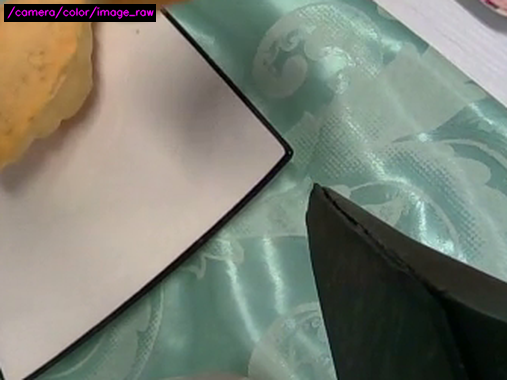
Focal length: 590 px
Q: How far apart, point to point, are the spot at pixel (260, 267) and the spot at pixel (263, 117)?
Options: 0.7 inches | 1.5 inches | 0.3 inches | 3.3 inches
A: 3.3 inches
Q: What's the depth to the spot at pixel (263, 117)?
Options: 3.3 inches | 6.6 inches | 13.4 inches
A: 13.4 inches
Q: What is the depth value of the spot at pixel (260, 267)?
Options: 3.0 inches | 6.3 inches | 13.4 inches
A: 13.4 inches
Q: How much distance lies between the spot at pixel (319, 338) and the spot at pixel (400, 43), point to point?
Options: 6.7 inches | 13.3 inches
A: 6.7 inches
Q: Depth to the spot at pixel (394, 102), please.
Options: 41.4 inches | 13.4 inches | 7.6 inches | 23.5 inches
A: 13.4 inches
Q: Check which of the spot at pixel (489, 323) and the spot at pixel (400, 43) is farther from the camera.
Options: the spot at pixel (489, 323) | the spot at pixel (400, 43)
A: the spot at pixel (400, 43)
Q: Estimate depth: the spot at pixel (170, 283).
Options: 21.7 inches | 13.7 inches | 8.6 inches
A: 13.7 inches
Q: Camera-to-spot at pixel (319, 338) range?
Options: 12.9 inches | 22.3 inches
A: 12.9 inches
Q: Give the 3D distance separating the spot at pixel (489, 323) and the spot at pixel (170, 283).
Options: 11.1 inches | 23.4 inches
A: 11.1 inches
